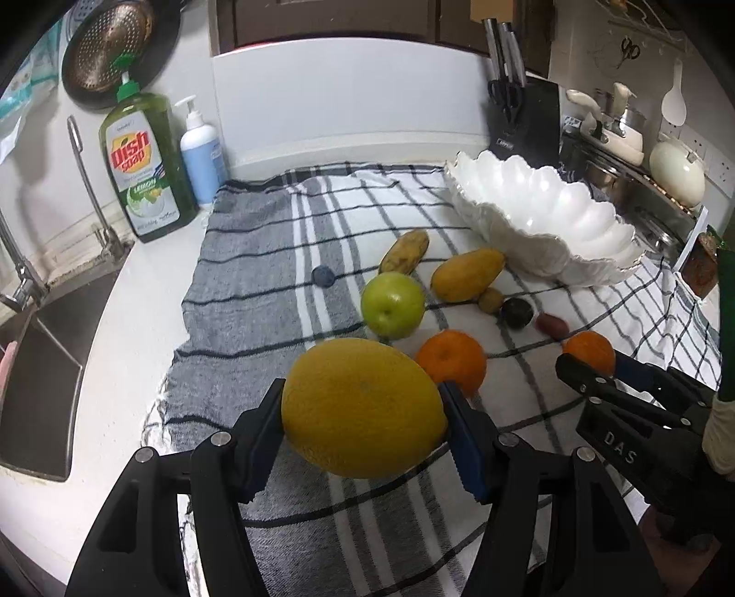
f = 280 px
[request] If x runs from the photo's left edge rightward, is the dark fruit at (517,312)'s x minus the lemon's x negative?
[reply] No
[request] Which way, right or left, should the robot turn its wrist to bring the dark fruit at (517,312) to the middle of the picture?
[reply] Right
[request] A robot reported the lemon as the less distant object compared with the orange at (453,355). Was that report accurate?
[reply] Yes
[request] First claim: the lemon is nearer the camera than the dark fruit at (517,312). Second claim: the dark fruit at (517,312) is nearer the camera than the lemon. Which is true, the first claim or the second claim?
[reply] The first claim
